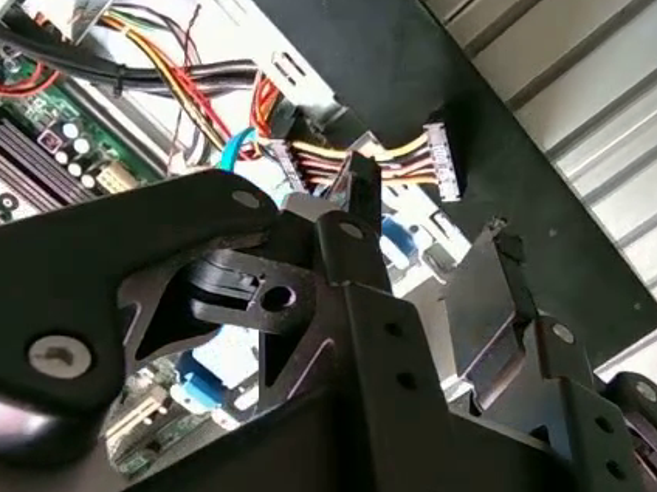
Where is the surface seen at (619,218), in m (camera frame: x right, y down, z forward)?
(0.183, -0.017, 0.370)

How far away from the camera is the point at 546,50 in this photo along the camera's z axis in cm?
33.0

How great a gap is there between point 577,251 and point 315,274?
121mm

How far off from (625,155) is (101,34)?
0.999 feet

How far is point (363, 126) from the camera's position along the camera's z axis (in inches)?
7.50

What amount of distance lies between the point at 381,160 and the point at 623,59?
220 millimetres

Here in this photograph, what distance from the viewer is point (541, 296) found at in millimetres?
204

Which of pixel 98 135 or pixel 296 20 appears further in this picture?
pixel 98 135

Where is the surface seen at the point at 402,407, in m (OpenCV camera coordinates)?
(0.009, 0.020, 0.075)

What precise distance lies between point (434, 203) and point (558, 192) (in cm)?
3.9

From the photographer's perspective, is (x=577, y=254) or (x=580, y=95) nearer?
(x=577, y=254)

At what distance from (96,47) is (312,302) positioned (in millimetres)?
296

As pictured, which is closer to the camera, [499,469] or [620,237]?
[499,469]

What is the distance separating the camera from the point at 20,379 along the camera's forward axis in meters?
0.064

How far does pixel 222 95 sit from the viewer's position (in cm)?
30.9

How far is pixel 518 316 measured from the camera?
12.3cm

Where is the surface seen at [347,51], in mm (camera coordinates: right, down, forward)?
(6, -55, 175)

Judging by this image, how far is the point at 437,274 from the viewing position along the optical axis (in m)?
0.224

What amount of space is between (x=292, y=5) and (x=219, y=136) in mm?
135

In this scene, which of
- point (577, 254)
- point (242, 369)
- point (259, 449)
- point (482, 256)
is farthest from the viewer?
point (242, 369)

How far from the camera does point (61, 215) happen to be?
8.6cm

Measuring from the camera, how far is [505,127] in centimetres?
17.9

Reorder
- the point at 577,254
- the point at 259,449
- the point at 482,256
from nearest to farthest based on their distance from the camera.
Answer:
1. the point at 259,449
2. the point at 482,256
3. the point at 577,254
